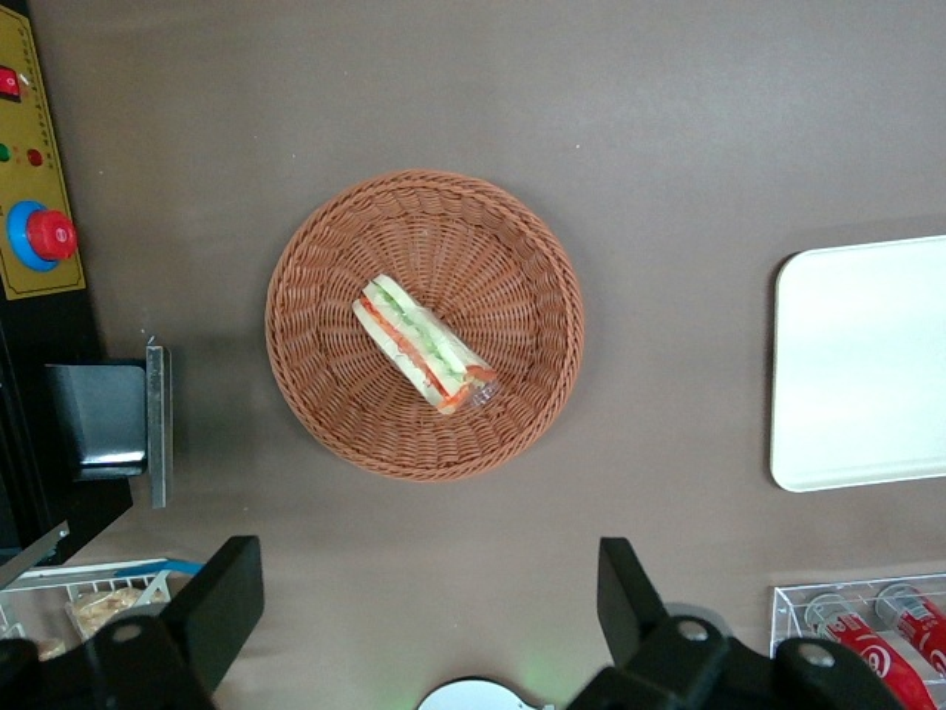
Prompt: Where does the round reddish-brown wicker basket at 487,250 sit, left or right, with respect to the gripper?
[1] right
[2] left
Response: 1

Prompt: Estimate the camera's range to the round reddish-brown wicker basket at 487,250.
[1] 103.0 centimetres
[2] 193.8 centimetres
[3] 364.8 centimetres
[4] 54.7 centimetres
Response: 4

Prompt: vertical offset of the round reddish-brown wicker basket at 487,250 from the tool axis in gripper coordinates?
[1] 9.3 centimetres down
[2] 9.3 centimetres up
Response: 2

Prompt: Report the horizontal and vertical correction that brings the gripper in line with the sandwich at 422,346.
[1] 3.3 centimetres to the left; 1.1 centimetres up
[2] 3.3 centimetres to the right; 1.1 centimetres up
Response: 1

